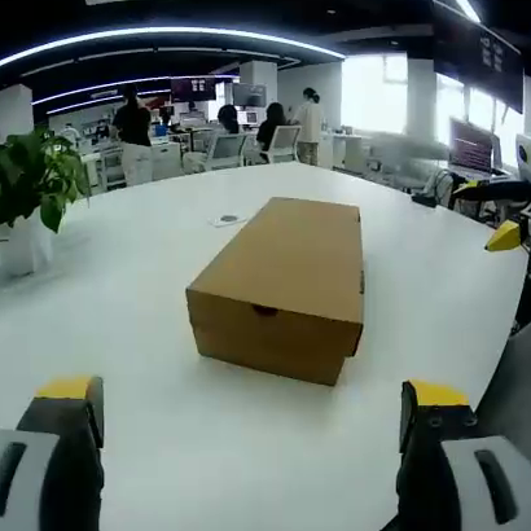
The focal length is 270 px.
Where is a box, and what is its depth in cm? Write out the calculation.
Pixel: (276, 299)
Edges: (197, 277), (362, 298)
Span in pixels = √((362 - 197)² + (298 - 277)²) = 166 px
Actual span ≈ 15.2 cm
Distance from the camera = focal length × actual span / span in pixels = 270 × 15.2 / 166 = 24.7 cm
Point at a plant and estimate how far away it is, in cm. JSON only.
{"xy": [31, 171], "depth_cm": 35.5}
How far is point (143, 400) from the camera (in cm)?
22.8
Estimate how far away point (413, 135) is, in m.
3.706
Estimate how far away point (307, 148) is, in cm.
345.7
